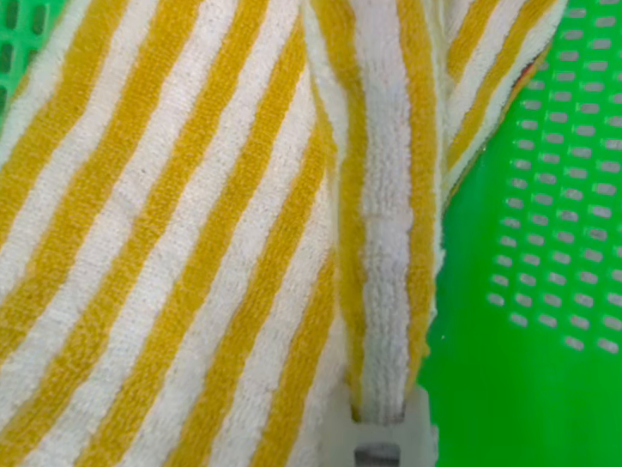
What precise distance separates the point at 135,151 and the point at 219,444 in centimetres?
6.7

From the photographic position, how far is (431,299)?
0.353ft

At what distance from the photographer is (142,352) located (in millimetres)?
137

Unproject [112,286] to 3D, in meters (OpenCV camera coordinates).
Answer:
(-0.044, 0.011, 0.141)

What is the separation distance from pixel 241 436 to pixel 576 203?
0.440 ft

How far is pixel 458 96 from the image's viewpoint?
17.9 cm

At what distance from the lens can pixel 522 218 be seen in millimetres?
211

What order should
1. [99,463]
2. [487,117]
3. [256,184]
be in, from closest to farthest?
[99,463], [256,184], [487,117]

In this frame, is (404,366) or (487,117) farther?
(487,117)

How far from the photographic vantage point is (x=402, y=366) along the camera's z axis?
104 millimetres

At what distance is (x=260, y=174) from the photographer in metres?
0.149

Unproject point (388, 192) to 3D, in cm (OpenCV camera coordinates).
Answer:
(1.4, -0.7, 10.5)

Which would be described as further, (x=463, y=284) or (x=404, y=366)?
(x=463, y=284)

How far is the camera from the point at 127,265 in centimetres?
14.3

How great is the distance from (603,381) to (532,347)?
29 millimetres

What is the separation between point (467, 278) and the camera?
9.04 inches

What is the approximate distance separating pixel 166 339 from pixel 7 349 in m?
0.031
